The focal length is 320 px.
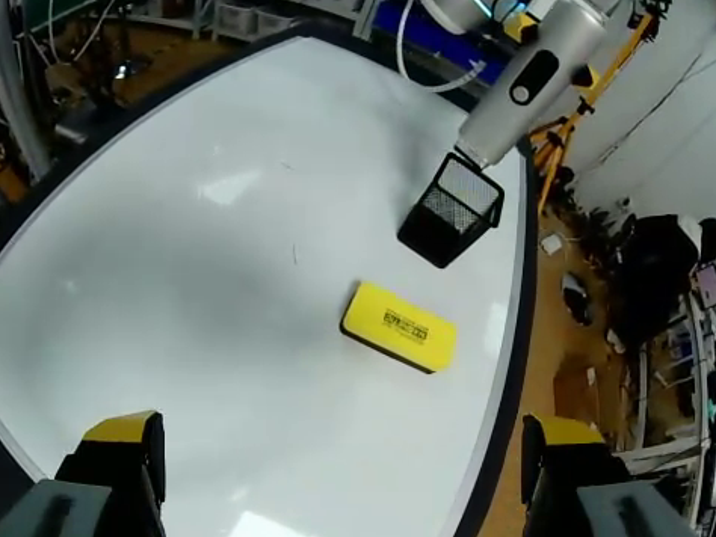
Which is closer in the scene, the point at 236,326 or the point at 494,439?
the point at 236,326

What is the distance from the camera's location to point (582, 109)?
132.2 cm

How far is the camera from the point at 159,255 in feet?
0.884

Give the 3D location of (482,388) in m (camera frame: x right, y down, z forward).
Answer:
(0.138, 0.129, 0.312)

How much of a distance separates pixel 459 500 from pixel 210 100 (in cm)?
60.5

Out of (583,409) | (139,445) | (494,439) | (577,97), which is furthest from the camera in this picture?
(577,97)

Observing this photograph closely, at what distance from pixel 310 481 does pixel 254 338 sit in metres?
0.135

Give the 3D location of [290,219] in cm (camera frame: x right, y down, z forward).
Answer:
(-7.2, -5.4, 33.7)

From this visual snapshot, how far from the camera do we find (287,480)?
0.214 m

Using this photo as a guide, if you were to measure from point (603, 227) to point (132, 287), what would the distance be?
3161 mm

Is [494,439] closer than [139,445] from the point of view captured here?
No

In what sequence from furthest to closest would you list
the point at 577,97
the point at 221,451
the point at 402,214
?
the point at 577,97
the point at 402,214
the point at 221,451

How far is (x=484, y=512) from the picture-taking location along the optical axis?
24.3 cm

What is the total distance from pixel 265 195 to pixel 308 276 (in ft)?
0.366

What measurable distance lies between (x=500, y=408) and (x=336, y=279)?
0.233 m

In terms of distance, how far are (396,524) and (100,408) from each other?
0.924 ft

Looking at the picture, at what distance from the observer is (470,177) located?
13.09 inches

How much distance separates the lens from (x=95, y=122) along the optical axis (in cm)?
77.8

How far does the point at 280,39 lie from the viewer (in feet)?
1.839

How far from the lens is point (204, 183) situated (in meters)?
0.325

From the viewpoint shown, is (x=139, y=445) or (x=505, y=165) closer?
(x=139, y=445)

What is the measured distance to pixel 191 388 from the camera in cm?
22.5

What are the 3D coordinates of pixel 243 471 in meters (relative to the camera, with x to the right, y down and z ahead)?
(-0.090, 0.163, 0.206)
